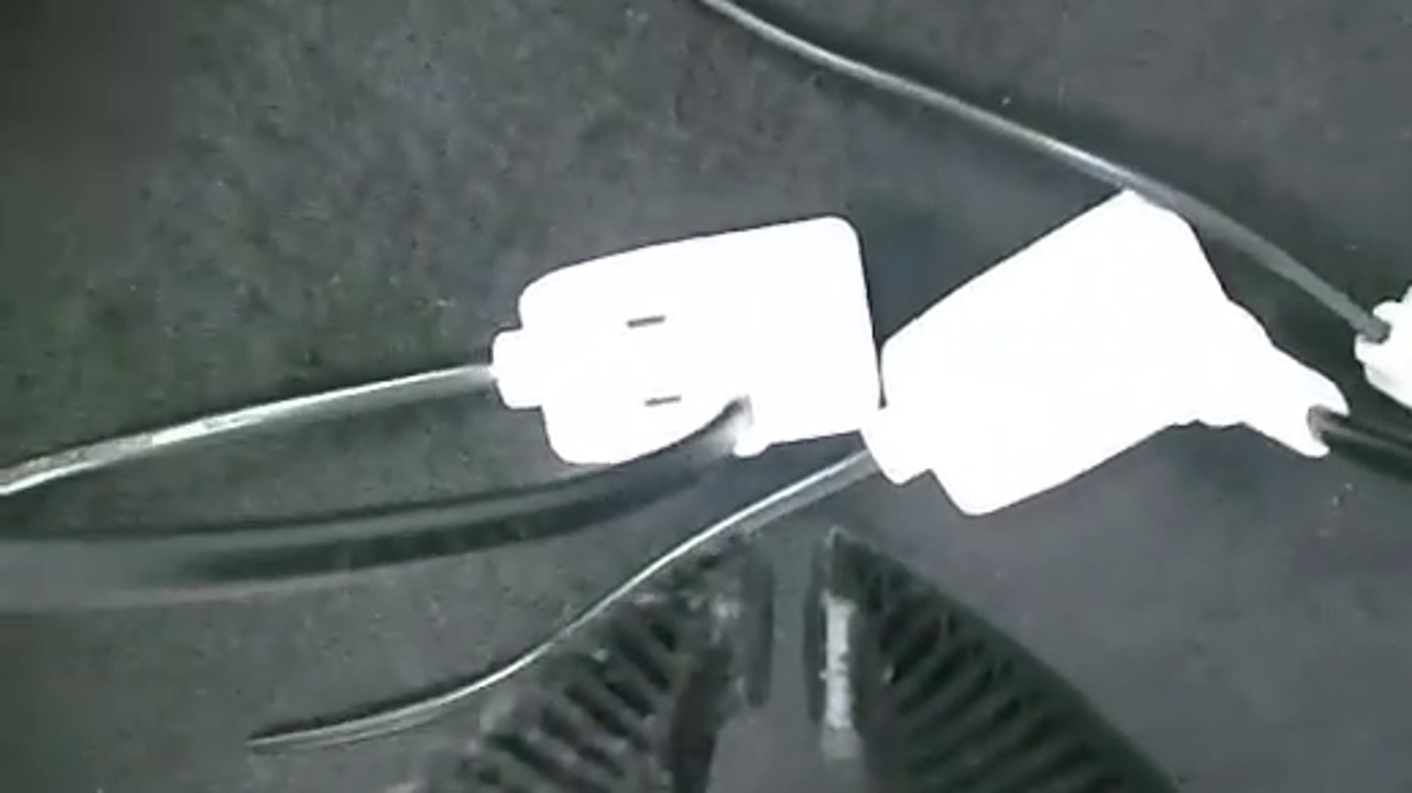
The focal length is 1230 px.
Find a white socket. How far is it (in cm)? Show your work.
Location: (696, 341)
Endpoints: (496, 383), (870, 323)
Size in the image = √((870 - 496)² + (383 - 323)²) = 379 px
True size ≈ 5.6 cm
Distance = focal length · true size / size in the image = 1230 · 5.6 / 379 = 18.2 cm
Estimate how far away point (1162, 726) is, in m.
0.22
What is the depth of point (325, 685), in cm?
22.1
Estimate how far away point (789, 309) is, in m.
0.18
